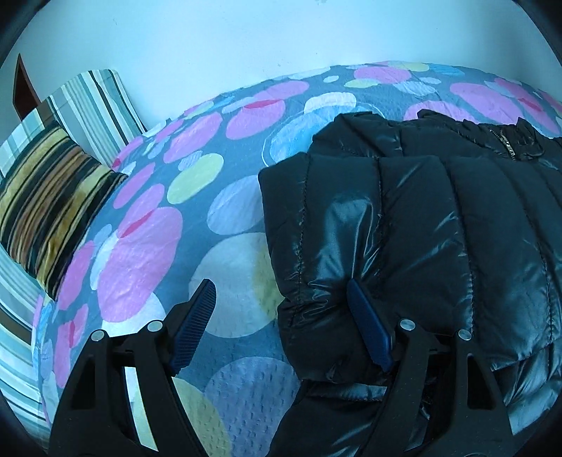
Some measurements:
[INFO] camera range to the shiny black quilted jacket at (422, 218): 3.8 inches
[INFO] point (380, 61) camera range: 14.8 inches
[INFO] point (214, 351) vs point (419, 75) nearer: Point (214, 351)
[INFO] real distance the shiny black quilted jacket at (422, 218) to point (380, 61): 20.4 inches
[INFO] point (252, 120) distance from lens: 13.3 inches
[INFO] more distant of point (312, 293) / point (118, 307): Point (118, 307)
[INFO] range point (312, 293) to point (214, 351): 3.4 inches
